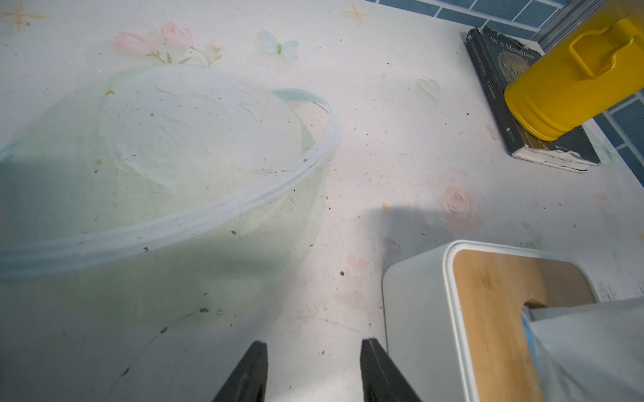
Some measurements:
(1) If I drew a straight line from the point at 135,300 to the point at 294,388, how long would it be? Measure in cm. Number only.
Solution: 10.2
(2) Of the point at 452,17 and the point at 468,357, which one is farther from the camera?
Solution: point at 452,17
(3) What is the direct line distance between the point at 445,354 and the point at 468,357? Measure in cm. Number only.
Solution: 0.9
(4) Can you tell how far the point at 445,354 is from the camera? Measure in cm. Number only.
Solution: 10.9
